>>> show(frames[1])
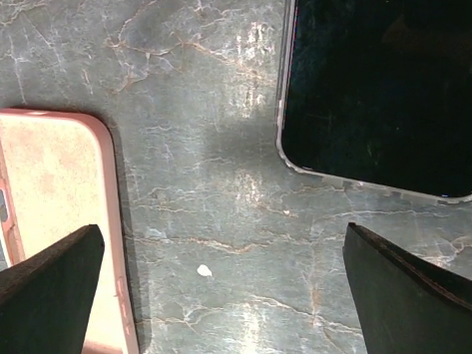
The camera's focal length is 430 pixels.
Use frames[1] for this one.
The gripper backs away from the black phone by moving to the left.
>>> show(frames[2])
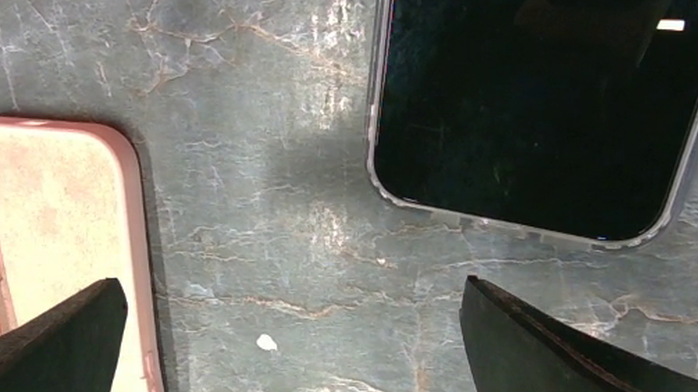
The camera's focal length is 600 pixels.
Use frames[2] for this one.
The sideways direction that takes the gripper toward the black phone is right.
